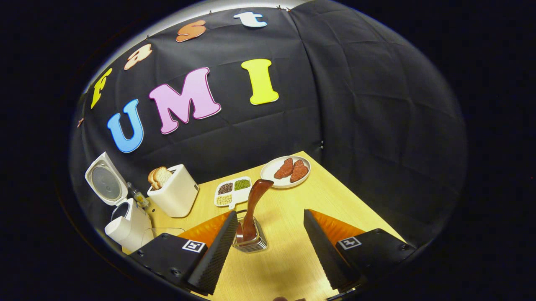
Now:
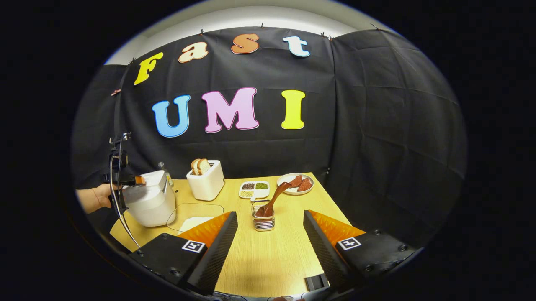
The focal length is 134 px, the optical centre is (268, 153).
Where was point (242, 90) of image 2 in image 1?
[192, 74]
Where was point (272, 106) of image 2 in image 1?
[232, 82]
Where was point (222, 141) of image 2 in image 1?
[184, 139]
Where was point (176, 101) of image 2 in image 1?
[126, 110]
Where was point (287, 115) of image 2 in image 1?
[255, 87]
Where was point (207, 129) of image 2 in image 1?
[163, 131]
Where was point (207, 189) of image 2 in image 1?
[173, 204]
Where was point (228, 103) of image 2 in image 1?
[179, 93]
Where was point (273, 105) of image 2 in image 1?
[234, 81]
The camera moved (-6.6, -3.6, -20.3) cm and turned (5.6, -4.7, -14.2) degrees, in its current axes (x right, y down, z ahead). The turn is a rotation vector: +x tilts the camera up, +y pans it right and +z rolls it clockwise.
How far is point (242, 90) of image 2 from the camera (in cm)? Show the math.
In image 1: (192, 74)
Lens distortion: too large to triangulate
Estimated depth ≈ 76.9 cm
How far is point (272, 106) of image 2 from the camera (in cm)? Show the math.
In image 1: (232, 82)
Lens distortion: too large to triangulate
Estimated depth ≈ 82.7 cm
